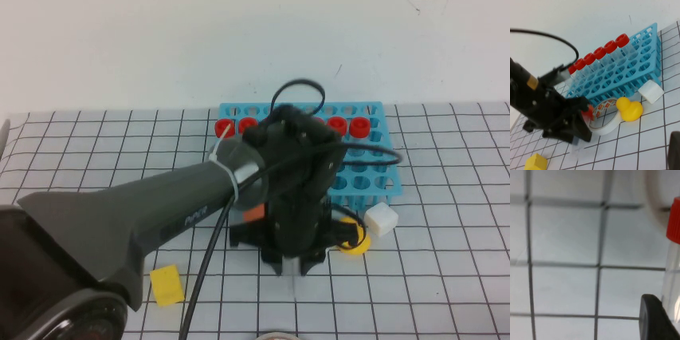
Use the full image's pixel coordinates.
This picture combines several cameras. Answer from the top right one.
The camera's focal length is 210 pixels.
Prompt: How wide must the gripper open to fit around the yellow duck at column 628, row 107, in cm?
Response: Around 4.2 cm

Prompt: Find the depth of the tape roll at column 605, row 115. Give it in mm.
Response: Around 461 mm

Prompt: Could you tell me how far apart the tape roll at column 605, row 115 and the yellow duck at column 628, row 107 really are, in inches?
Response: Around 3.2 in

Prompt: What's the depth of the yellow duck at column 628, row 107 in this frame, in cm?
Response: Around 39.4 cm

